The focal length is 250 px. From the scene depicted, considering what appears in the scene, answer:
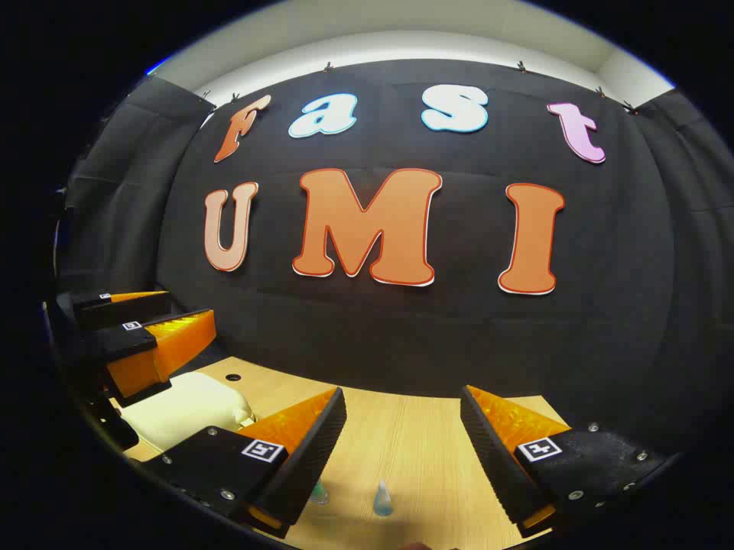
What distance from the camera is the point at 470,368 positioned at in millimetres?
552

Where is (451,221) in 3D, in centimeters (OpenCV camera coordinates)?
(18.7, -13.8, 51.9)

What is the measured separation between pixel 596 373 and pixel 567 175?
2.202ft

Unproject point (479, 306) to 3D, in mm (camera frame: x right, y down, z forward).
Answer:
(259, 84, 525)

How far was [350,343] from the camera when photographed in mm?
623

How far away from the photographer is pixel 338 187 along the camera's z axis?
22.70 inches

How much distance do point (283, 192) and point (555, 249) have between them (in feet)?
2.398

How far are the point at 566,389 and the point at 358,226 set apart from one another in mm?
801

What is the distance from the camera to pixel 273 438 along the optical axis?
0.082 m

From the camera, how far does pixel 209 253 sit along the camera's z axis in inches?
28.44

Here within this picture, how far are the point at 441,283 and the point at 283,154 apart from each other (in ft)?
2.026

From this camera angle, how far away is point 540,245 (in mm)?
472

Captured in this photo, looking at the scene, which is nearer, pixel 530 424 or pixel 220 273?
pixel 530 424

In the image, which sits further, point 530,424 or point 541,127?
point 541,127

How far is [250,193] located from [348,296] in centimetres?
46.7

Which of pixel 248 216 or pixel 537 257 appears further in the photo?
pixel 248 216

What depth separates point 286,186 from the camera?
624 millimetres

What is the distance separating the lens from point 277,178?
0.633 meters

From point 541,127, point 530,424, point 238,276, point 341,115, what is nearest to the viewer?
point 530,424

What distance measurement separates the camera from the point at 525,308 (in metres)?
0.497

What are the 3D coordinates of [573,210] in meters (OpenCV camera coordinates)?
(0.510, -0.195, 0.438)

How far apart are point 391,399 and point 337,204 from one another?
23.74 inches

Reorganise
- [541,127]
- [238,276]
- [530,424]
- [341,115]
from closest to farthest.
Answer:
1. [530,424]
2. [541,127]
3. [341,115]
4. [238,276]
